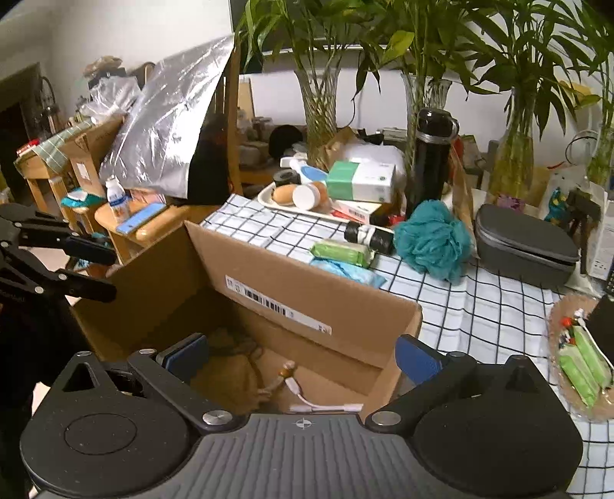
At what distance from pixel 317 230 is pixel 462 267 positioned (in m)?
0.282

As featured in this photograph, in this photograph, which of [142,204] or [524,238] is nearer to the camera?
[524,238]

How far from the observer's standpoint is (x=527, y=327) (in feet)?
1.093

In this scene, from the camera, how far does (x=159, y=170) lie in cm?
72.1

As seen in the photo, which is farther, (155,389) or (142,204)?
(142,204)

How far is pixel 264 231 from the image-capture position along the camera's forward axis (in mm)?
572

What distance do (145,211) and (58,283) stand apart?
0.675 metres

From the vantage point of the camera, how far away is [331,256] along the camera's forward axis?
469 mm

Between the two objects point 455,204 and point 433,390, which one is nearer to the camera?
point 433,390

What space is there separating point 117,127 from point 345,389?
1115 millimetres

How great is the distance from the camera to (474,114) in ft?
2.681

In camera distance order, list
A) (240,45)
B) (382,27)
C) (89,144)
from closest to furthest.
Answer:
1. (382,27)
2. (240,45)
3. (89,144)

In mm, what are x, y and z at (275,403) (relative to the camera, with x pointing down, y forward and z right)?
(152, 297, -30)

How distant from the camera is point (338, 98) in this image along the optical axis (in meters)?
1.081

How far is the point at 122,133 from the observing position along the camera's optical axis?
80.5cm

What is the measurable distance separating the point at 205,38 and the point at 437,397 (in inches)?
64.40

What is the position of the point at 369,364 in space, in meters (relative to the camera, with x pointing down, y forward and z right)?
(0.087, 0.246, 0.060)

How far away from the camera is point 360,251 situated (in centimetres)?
45.3

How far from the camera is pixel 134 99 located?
0.832 m

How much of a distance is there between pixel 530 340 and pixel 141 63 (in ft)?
7.205

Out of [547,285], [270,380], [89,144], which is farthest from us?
[89,144]

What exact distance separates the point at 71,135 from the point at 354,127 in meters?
1.266

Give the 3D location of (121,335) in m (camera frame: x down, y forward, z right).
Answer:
(0.072, 0.254, -0.190)
